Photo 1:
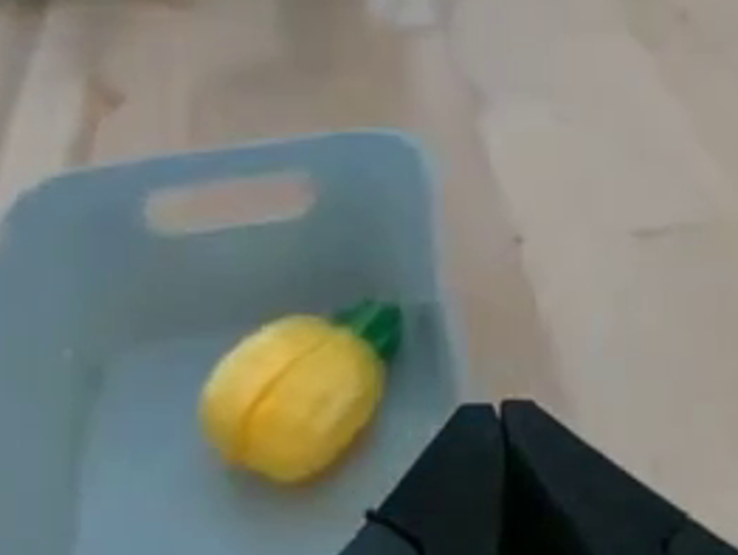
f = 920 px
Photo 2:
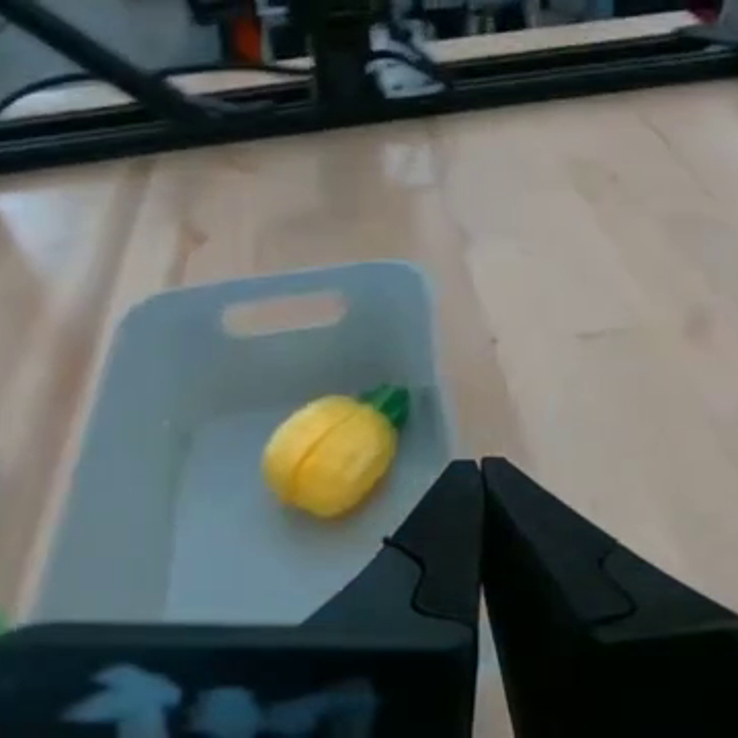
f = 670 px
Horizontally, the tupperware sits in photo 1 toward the left.
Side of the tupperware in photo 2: left.
